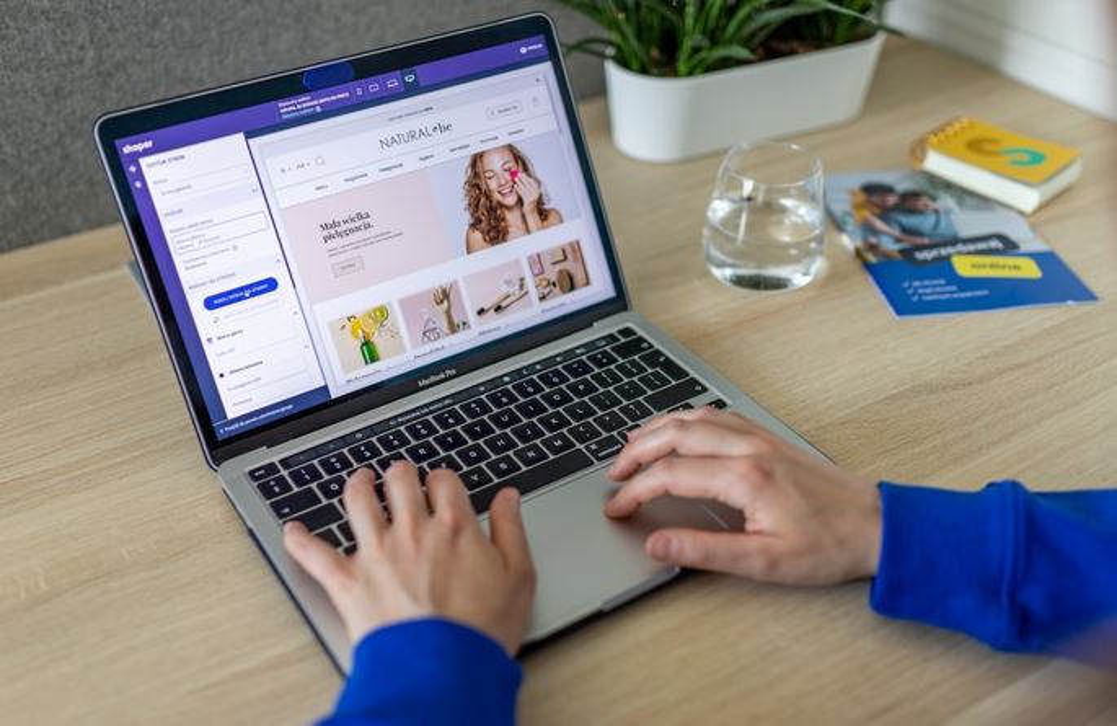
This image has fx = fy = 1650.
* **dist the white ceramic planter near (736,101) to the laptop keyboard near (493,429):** 37 cm.
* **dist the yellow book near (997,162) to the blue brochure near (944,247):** 10 cm.
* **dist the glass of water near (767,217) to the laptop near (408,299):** 26 cm.
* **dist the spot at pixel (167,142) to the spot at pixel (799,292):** 40 cm.
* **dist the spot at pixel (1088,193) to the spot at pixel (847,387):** 29 cm.
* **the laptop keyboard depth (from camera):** 90 cm.
